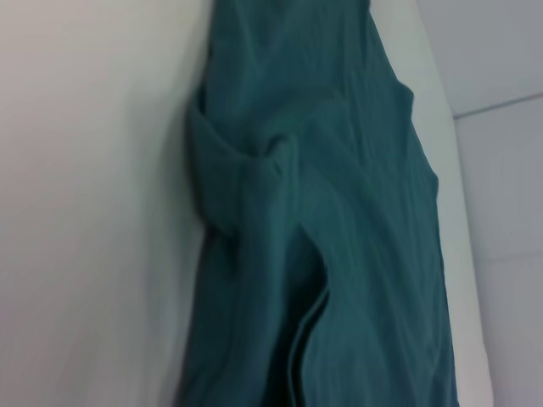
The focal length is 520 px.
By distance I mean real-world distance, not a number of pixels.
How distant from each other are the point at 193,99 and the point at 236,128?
0.96 inches

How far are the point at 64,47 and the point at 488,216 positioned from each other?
1065 millimetres

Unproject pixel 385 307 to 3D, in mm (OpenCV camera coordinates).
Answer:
(88, 74, 383)

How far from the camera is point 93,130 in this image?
0.504 ft

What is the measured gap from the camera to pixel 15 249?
4.90 inches

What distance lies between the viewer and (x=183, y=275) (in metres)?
0.181

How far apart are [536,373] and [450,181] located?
35.8 cm

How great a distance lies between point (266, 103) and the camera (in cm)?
26.3

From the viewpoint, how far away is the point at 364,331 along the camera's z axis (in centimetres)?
33.3

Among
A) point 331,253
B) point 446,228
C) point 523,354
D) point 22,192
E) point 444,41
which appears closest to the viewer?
point 22,192

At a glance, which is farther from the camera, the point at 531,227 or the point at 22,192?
the point at 531,227

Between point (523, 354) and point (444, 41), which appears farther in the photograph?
point (444, 41)

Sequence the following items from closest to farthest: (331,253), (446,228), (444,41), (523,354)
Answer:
1. (331,253)
2. (446,228)
3. (523,354)
4. (444,41)

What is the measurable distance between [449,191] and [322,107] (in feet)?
2.093

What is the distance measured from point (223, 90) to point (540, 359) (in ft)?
2.910

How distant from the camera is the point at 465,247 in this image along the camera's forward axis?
95.5 centimetres

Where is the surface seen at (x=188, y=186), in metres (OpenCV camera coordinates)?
(-0.029, -0.008, 0.194)

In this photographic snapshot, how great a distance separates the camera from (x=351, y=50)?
17.93 inches

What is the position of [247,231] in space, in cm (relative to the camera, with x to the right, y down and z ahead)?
(-0.7, 0.9, 19.3)

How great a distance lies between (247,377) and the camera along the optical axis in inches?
6.88

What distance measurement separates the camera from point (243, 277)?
0.617 ft

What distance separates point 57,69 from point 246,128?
0.097 meters

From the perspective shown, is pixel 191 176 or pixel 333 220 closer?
pixel 191 176
